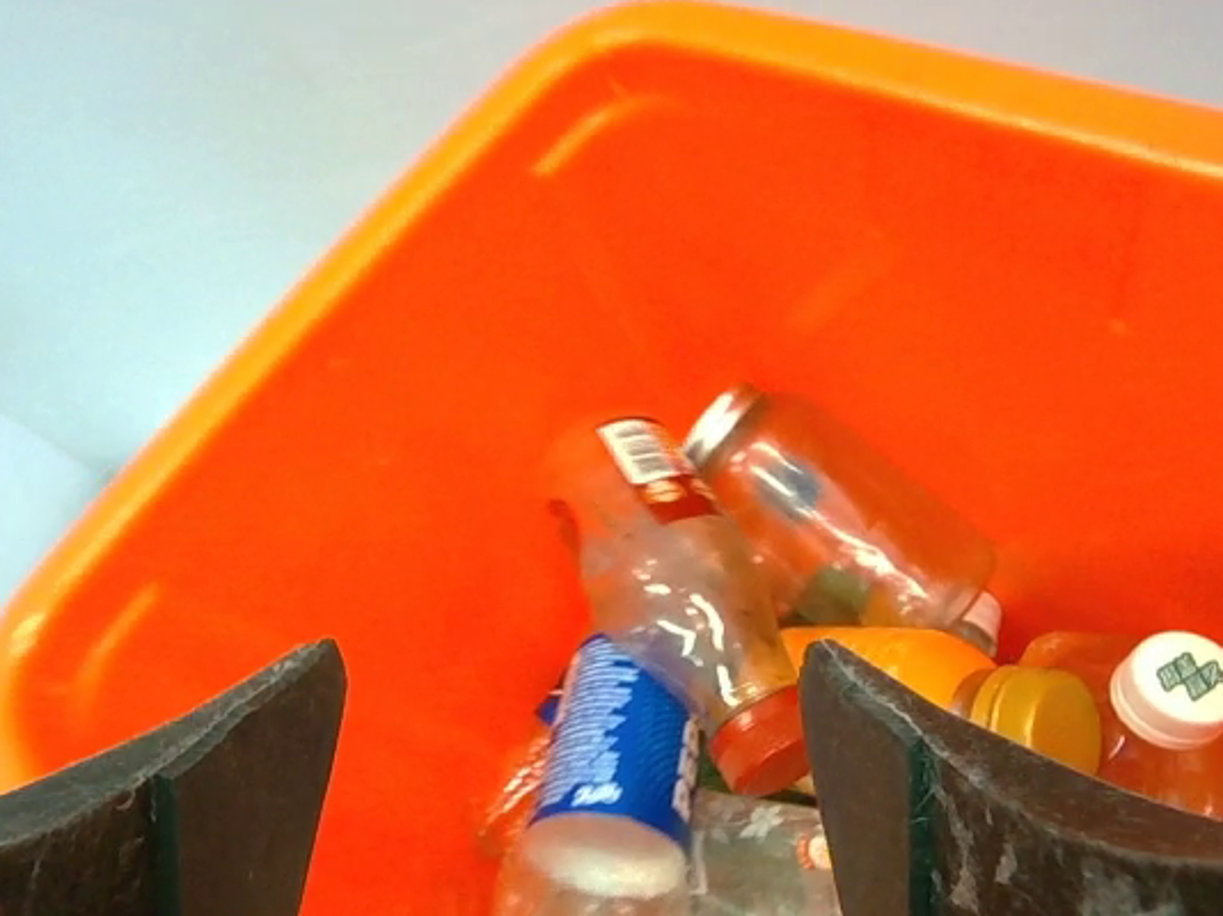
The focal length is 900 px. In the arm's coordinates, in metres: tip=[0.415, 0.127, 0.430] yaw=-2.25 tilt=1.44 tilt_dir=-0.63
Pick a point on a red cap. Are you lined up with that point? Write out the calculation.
Red cap: pixel (761, 756)
Where the gripper would land if it went straight down: (793, 873)
Error right in the image ≈ 0.000 m
Error up in the image ≈ 0.029 m
Image right, in the arm's axes = (cos(yaw), sin(yaw)) = (cos(-2.25), sin(-2.25)) = (-0.628, -0.778)
Image up, in the arm's axes = (-sin(yaw), cos(yaw)) = (0.778, -0.628)
Move = error right * image right + error up * image up = 0.000 * (-0.628, -0.778) + 0.029 * (0.778, -0.628) = (0.023, -0.018) m
Target = tip + move = (0.415, 0.127) + (0.023, -0.018) = (0.438, 0.109) m
Length of the move = sqrt(0.023^2 + (-0.018)^2) = 0.029 m
Lined up (within 0.02 m)? 0.029 >= 0.02, so no
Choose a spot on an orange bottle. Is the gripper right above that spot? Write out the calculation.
Orange bottle: pixel (1036, 708)
Where the gripper would land if it went straight down: (793, 873)
Error right in the image ≈ 0.081 m
Error up in the image ≈ 0.033 m
Image right, in the arm's axes = (cos(yaw), sin(yaw)) = (cos(-2.25), sin(-2.25)) = (-0.628, -0.778)
Image up, in the arm's axes = (-sin(yaw), cos(yaw)) = (0.778, -0.628)
Move = error right * image right + error up * image up = 0.081 * (-0.628, -0.778) + 0.033 * (0.778, -0.628) = (-0.025, -0.084) m
Target = tip + move = (0.415, 0.127) + (-0.025, -0.084) = (0.390, 0.043) m
Length of the move = sqrt((-0.025)^2 + (-0.084)^2) = 0.088 m
Lined up (within 0.02 m)? 0.088 >= 0.02, so no
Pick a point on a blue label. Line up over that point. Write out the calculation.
Blue label: pixel (624, 745)
Where the gripper would land if it went straight down: (793, 873)
Error right in the image ≈ -0.045 m
Error up in the image ≈ 0.038 m
Image right, in the arm's axes = (cos(yaw), sin(yaw)) = (cos(-2.25), sin(-2.25)) = (-0.628, -0.778)
Image up, in the arm's axes = (-sin(yaw), cos(yaw)) = (0.778, -0.628)
Move = error right * image right + error up * image up = -0.045 * (-0.628, -0.778) + 0.038 * (0.778, -0.628) = (0.058, 0.011) m
Target = tip + move = (0.415, 0.127) + (0.058, 0.011) = (0.473, 0.138) m
Length of the move = sqrt(0.058^2 + 0.011^2) = 0.059 m
Lined up already (within 0.02 m)? 0.059 >= 0.02, so no
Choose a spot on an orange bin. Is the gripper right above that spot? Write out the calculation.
Orange bin: pixel (1050, 285)
Where the gripper would land if it went straight down: (793, 873)
Error right in the image ≈ 0.105 m
Error up in the image ≈ 0.115 m
Image right, in the arm's axes = (cos(yaw), sin(yaw)) = (cos(-2.25), sin(-2.25)) = (-0.628, -0.778)
Image up, in the arm's axes = (-sin(yaw), cos(yaw)) = (0.778, -0.628)
Move = error right * image right + error up * image up = 0.105 * (-0.628, -0.778) + 0.115 * (0.778, -0.628) = (0.024, -0.154) m
Target = tip + move = (0.415, 0.127) + (0.024, -0.154) = (0.439, -0.027) m
Length of the move = sqrt(0.024^2 + (-0.154)^2) = 0.156 m
Lined up (within 0.02 m)? 0.156 >= 0.02, so no
